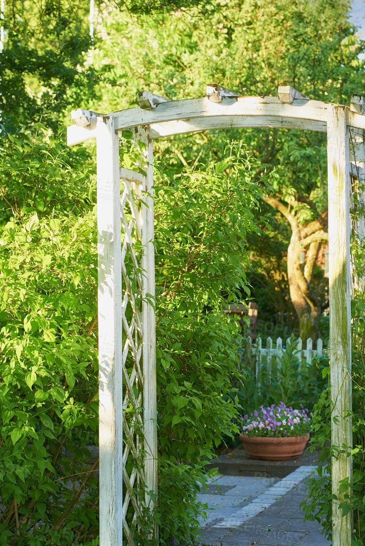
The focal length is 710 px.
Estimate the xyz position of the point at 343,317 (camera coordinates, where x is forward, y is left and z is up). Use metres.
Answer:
(3.62, -0.83, -0.23)

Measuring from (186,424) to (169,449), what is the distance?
10.1 inches

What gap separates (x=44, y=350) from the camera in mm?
3785

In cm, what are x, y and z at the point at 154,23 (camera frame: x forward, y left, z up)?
(1551, 59, 538)

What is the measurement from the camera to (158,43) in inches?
618

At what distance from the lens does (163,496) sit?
4437 millimetres

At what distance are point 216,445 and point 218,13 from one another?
37.5ft

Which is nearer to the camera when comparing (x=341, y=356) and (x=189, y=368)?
(x=341, y=356)

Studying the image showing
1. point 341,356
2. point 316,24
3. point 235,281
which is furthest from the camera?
point 316,24

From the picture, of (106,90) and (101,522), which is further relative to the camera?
(106,90)

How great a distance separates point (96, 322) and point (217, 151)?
1068 centimetres

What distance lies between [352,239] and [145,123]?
1.34 m

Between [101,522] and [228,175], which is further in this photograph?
[228,175]

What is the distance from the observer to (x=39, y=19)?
31.7ft

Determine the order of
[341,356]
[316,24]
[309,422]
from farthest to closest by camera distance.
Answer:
[316,24] > [309,422] > [341,356]

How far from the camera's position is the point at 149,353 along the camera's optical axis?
4399 mm

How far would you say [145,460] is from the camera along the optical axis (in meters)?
4.36

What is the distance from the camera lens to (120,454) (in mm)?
3896

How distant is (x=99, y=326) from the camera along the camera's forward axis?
12.9 ft

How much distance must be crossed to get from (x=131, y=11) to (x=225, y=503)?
20.0 ft

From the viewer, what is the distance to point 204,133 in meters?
14.3

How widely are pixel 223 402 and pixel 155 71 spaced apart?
11.6m

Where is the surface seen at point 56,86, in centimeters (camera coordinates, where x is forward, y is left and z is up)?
(996, 173, 257)
